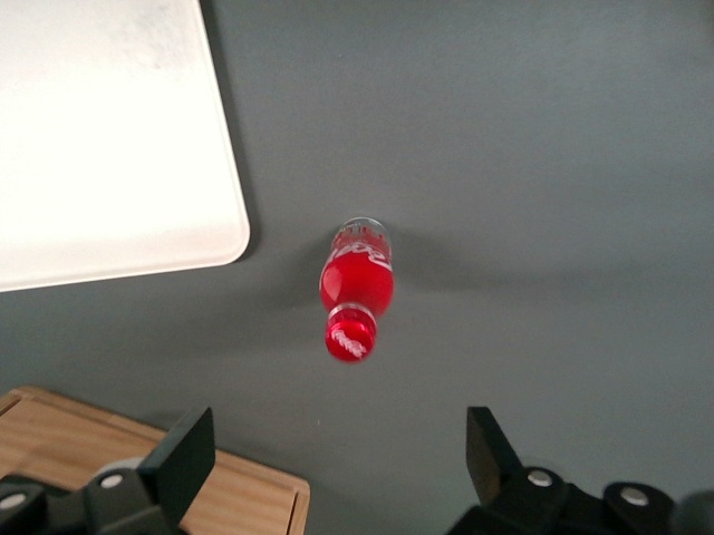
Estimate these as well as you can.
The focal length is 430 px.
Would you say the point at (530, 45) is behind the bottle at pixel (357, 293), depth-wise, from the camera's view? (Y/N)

Y

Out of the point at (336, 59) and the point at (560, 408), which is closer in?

point at (336, 59)

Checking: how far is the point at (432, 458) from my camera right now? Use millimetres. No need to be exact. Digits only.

482

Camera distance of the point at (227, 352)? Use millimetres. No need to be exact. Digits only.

440

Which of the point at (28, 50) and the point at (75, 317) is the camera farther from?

point at (75, 317)

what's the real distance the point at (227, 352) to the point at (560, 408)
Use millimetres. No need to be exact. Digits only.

357

